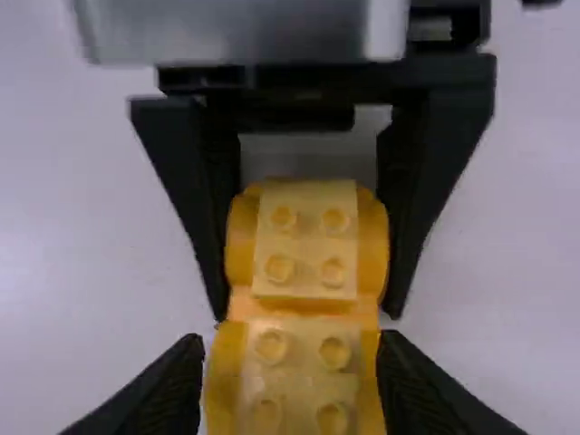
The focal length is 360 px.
Q1. depth from camera for pixel (199, 295)
Measure in m. Leave out the unit.
A1. 0.146

Q2. What distance separates pixel (22, 319) from the camera in m? Leave out the unit.
A2. 0.144

Q3. Report the depth value at pixel (417, 39). Measure in m. Leave out the unit.
A3. 0.102

Q4. what depth is pixel (338, 70) at
Measure in m. Leave out the unit.
A4. 0.096

